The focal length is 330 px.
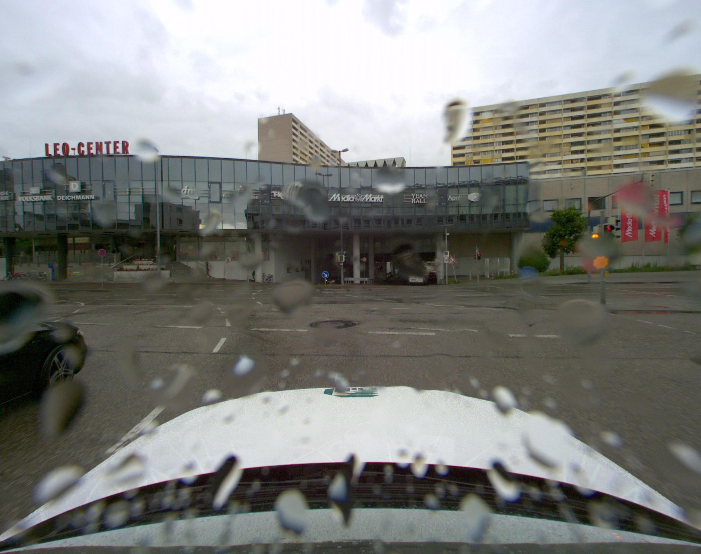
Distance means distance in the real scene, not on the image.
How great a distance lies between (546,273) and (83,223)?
135ft

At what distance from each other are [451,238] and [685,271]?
872 inches

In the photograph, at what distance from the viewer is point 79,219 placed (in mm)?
25814

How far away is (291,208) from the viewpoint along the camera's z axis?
33.7 m

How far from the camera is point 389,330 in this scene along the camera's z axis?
7.61 meters

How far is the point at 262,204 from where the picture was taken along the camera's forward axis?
32741 mm

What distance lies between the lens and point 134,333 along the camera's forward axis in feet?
25.5

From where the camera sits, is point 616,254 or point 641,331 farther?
point 616,254

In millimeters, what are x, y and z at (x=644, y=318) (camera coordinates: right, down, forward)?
(7642, 1043, 8659)

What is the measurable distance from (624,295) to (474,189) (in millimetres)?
23981

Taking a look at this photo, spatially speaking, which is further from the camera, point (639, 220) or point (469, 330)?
point (639, 220)

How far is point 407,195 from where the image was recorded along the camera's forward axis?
3578 cm

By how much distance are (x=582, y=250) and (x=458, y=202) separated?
45.3 feet

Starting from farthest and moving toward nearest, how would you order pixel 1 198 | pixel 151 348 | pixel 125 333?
1. pixel 1 198
2. pixel 125 333
3. pixel 151 348

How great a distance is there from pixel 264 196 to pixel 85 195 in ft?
53.7

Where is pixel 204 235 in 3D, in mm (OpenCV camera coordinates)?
(-17539, -4913, 38739)

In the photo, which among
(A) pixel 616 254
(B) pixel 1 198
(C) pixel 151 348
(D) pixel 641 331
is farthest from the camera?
(A) pixel 616 254

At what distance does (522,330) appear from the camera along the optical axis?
7354 mm

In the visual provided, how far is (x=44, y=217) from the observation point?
134 ft

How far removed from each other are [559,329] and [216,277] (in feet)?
116

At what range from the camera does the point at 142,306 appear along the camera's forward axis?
13.9m

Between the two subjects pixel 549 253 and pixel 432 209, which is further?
pixel 549 253

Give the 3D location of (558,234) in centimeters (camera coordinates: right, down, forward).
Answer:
(2194, -445, 3460)
